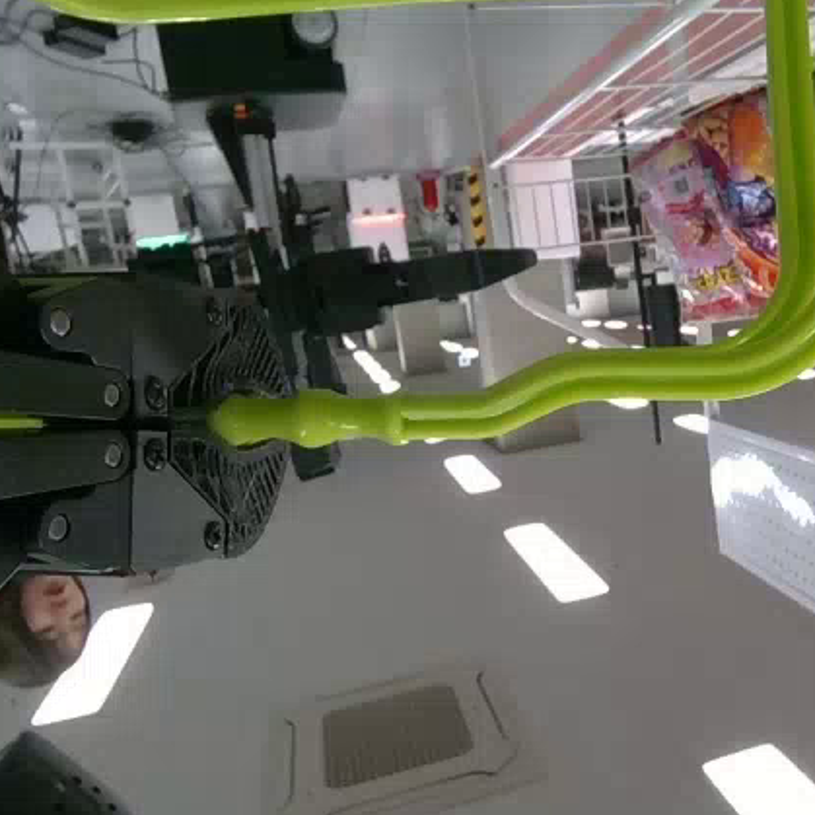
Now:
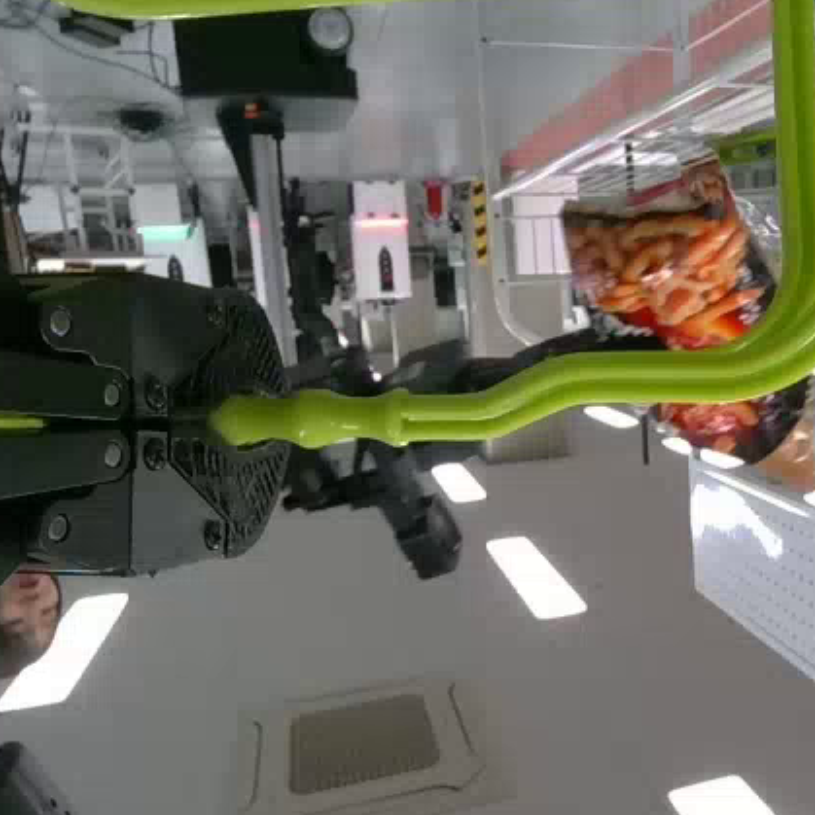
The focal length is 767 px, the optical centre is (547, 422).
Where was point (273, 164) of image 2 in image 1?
[266, 164]
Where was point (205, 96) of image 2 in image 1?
[194, 99]
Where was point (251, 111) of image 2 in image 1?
[241, 112]
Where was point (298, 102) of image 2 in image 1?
[287, 99]
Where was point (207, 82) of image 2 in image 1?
[194, 85]
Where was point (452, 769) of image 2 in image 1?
[485, 755]
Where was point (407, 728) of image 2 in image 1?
[438, 717]
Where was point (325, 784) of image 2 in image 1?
[361, 777]
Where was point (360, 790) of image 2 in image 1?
[396, 780]
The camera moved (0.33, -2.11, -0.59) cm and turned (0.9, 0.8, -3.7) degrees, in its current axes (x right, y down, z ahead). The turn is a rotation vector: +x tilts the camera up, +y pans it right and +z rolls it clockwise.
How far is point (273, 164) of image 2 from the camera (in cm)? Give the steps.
Match in image 1: (266, 164)
Lens distortion: small
Without the rotation = (266, 164) rotated by (-0.9, -0.8, 3.7) degrees = (272, 158)
Disparity in y = 158 - 164 = -6 px, too small to triangulate
Estimated depth ≈ 285.6 cm
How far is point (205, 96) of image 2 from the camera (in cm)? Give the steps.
Match in image 1: (194, 99)
Lens distortion: small
Without the rotation = (194, 99) rotated by (-0.9, -0.8, 3.7) degrees = (205, 89)
Disparity in y = 89 - 96 = -7 px, too small to triangulate
Estimated depth ≈ 252.4 cm
